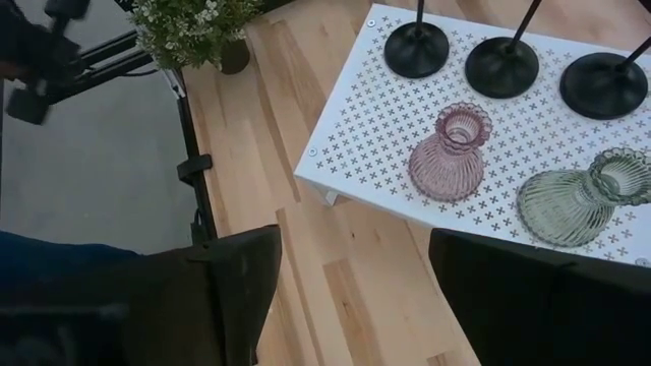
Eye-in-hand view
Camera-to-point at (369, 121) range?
Approximately 13.8 inches
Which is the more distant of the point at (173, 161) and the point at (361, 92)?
The point at (173, 161)
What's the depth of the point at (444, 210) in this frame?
Approximately 12.2 inches
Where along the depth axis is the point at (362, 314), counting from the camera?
Approximately 17.3 inches
